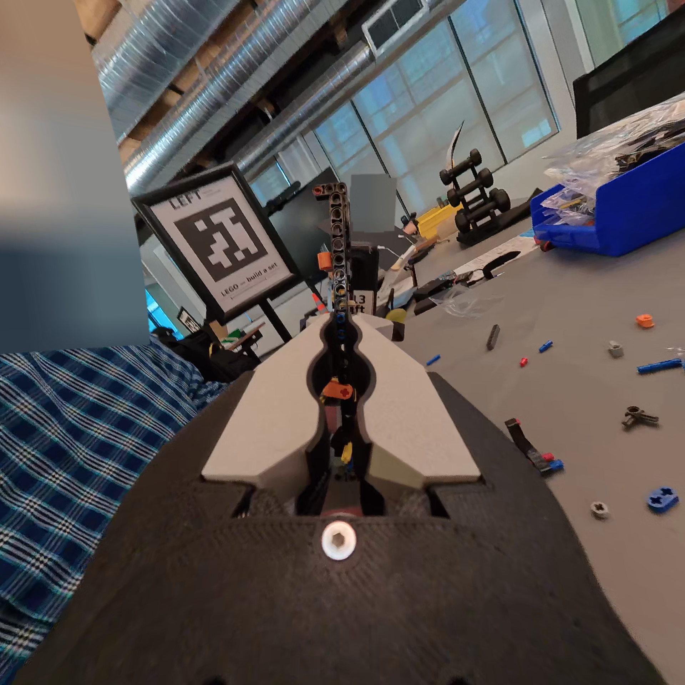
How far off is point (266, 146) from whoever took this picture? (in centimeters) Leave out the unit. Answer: 415.8
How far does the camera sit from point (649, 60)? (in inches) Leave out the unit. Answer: 35.8
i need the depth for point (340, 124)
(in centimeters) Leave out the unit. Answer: 449.3
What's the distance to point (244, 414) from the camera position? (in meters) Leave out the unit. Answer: 0.078
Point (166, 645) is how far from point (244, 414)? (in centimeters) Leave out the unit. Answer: 4.5
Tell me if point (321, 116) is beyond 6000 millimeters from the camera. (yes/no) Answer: no
